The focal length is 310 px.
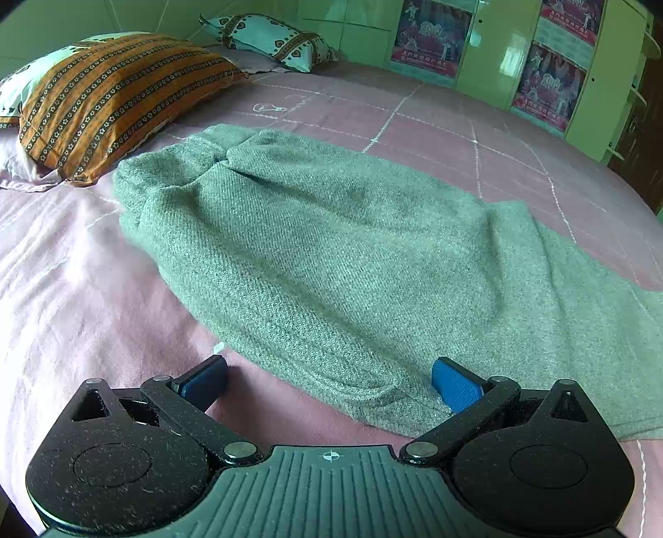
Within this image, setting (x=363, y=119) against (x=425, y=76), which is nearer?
(x=363, y=119)

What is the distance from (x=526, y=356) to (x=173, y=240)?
221 mm

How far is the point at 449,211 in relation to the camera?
0.844 ft

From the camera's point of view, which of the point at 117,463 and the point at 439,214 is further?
the point at 439,214

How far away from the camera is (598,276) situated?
256 millimetres

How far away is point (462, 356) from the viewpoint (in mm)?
157

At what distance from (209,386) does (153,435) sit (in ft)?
0.156

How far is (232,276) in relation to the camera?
147mm

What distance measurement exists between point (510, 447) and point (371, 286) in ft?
0.442

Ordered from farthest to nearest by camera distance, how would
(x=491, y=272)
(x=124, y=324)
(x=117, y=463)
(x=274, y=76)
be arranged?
(x=274, y=76), (x=491, y=272), (x=124, y=324), (x=117, y=463)

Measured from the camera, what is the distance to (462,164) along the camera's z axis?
392 millimetres

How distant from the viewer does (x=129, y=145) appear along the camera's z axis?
0.950 ft

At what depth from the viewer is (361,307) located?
0.171 meters

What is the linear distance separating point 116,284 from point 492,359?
229 mm

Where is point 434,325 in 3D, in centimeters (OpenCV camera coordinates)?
(5.8, 2.3, 17.1)

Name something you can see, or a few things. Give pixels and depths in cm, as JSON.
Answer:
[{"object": "pink bed", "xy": [82, 289], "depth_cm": 15.2}, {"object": "grey pants", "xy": [332, 256], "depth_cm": 19.2}]

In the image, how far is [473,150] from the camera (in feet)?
1.460

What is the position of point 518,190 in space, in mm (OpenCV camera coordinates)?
(269, -138, 375)
